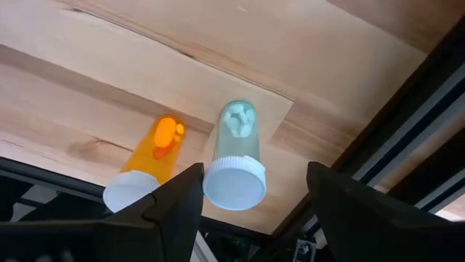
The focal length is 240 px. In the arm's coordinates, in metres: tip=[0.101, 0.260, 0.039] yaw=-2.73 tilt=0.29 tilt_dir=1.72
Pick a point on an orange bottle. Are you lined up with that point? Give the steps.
Orange bottle: pixel (149, 164)
Going straight down, the gripper lands at: (259, 170)
Error right in the image ≈ -0.054 m
Error up in the image ≈ -0.001 m
Image right, in the arm's axes = (cos(yaw), sin(yaw)) = (cos(-2.73), sin(-2.73)) = (-0.916, -0.400)
Image up, in the arm's axes = (-sin(yaw), cos(yaw)) = (0.400, -0.916)
Move = error right × image right + error up × image up = -0.054 × (-0.916, -0.400) + (-0.001) × (0.400, -0.916) = (0.049, 0.023) m
Goal = tip + move = (0.101, 0.260) + (0.049, 0.023) = (0.150, 0.283) m
Length of the move = √(0.049² + 0.023²) = 0.054 m
Lined up (within 0.02 m)? 0.054 ≥ 0.02, so no
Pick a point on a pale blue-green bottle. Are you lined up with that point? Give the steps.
Pale blue-green bottle: pixel (236, 156)
Going straight down, the gripper lands at: (259, 170)
Error right in the image ≈ -0.011 m
Error up in the image ≈ 0.013 m
Image right, in the arm's axes = (cos(yaw), sin(yaw)) = (cos(-2.73), sin(-2.73)) = (-0.916, -0.400)
Image up, in the arm's axes = (-sin(yaw), cos(yaw)) = (0.400, -0.916)
Move = error right × image right + error up × image up = -0.011 × (-0.916, -0.400) + 0.013 × (0.400, -0.916) = (0.015, -0.008) m
Goal = tip + move = (0.101, 0.260) + (0.015, -0.008) = (0.116, 0.252) m
Length of the move = √(0.015² + (-0.008)²) = 0.017 m
Lined up (within 0.02 m)? 0.017 < 0.02, so yes
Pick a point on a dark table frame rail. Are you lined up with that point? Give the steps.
Dark table frame rail: pixel (407, 124)
Going straight down, the gripper lands at: (259, 170)
Error right in the image ≈ 0.080 m
Error up in the image ≈ 0.006 m
Image right, in the arm's axes = (cos(yaw), sin(yaw)) = (cos(-2.73), sin(-2.73)) = (-0.916, -0.400)
Image up, in the arm's axes = (-sin(yaw), cos(yaw)) = (0.400, -0.916)
Move = error right × image right + error up × image up = 0.080 × (-0.916, -0.400) + 0.006 × (0.400, -0.916) = (-0.071, -0.037) m
Goal = tip + move = (0.101, 0.260) + (-0.071, -0.037) = (0.030, 0.223) m
Length of the move = √((-0.071)² + (-0.037)²) = 0.080 m
Lined up (within 0.02 m)? 0.080 ≥ 0.02, so no
